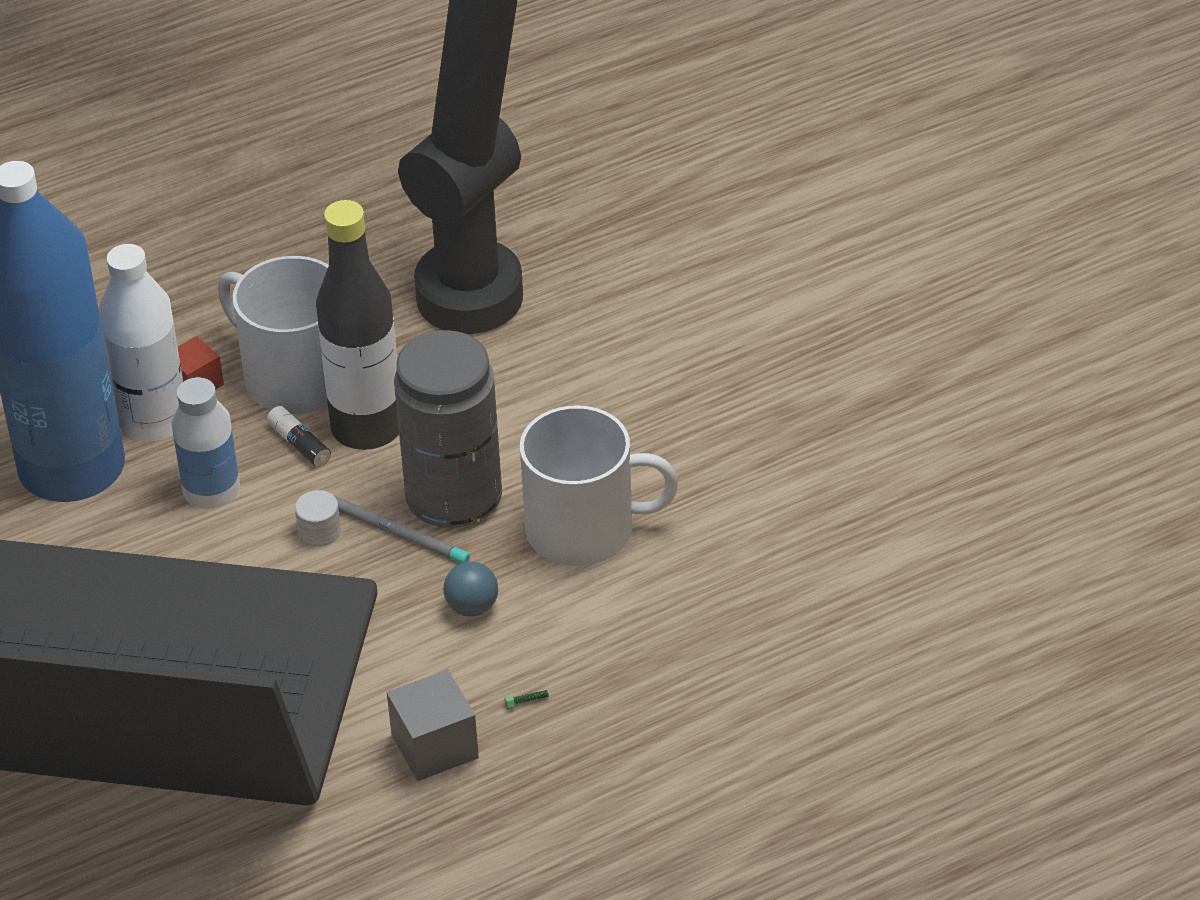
shallower of the surface at (68, 199) and the block at (433, 725)	The block at (433, 725)
distance camera to the jar at (448, 429)	2.65 m
camera depth of the surface at (527, 19)	3.19 m
more remote of the surface at (9, 66) and the surface at (72, 349)	The surface at (9, 66)
